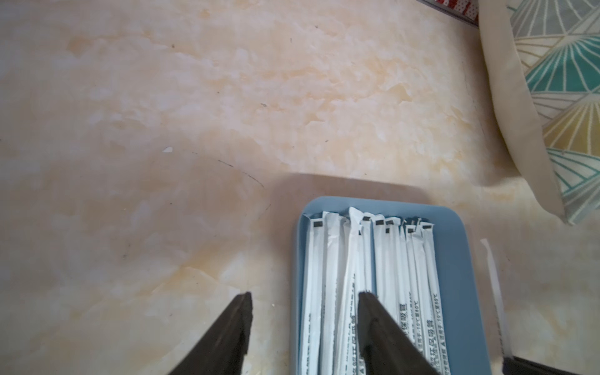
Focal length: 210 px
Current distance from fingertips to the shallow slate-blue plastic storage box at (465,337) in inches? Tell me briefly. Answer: Distance is 8.4 in.
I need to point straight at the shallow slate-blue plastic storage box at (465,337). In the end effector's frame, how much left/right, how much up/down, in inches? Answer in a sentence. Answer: It's 6.3 in right and 5.0 in down in the gripper's frame.
